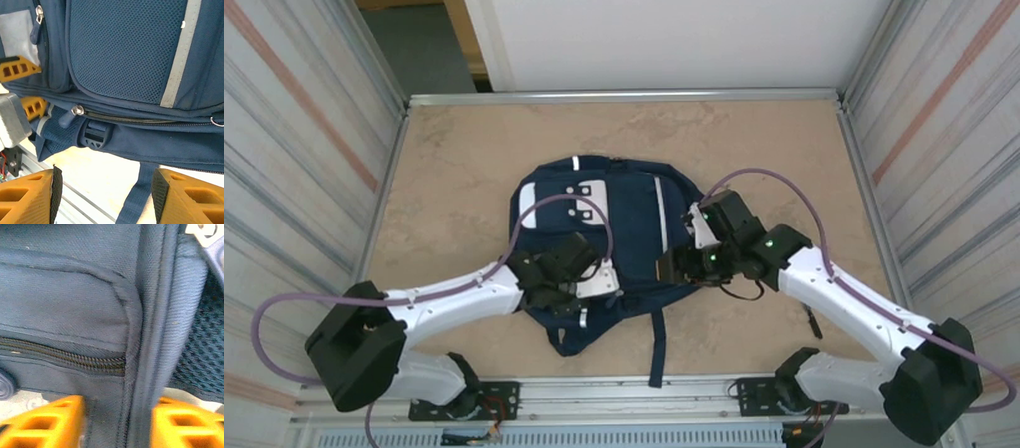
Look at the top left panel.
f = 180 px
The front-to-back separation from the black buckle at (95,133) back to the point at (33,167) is 162 millimetres.
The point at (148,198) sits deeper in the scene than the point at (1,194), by 163 millimetres.
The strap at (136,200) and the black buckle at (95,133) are 108 millimetres apart.
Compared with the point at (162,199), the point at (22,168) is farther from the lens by 319 millimetres.
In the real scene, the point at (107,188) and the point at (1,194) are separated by 218 millimetres, point to point.
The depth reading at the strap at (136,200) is 237 millimetres.
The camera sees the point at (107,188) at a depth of 266 millimetres.
